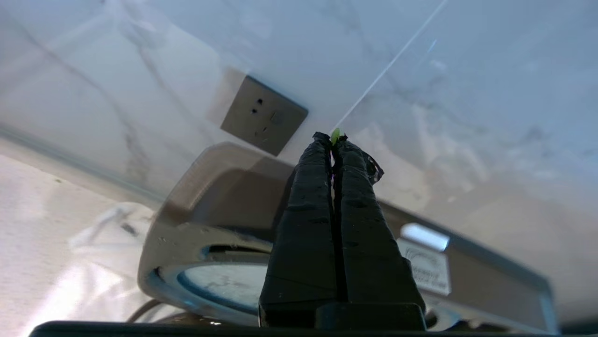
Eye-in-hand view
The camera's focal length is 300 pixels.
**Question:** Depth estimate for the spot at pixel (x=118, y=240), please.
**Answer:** Around 19 inches.

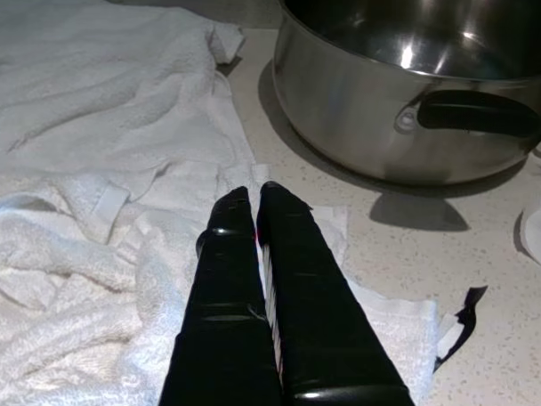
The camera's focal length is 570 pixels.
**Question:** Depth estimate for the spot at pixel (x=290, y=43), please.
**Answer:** Around 17 inches.

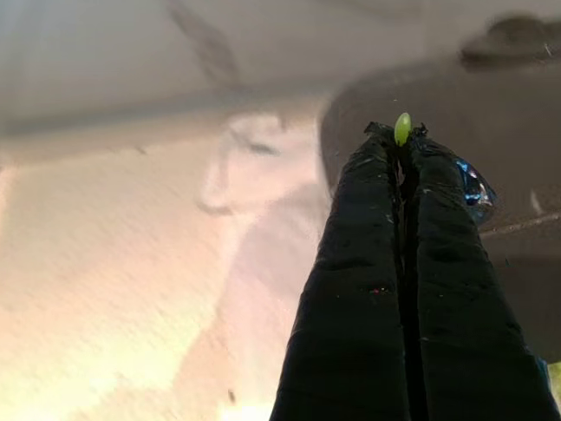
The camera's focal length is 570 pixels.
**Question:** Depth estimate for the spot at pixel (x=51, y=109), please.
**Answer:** Around 23 inches.

